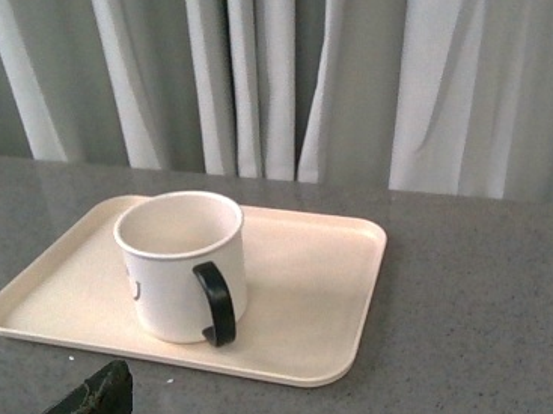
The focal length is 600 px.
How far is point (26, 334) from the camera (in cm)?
46.2
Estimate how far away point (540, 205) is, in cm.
65.6
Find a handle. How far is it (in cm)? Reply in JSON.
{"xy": [222, 330], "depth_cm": 42.3}
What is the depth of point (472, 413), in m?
0.40
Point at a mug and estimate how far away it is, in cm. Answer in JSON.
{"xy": [178, 238], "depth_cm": 49.3}
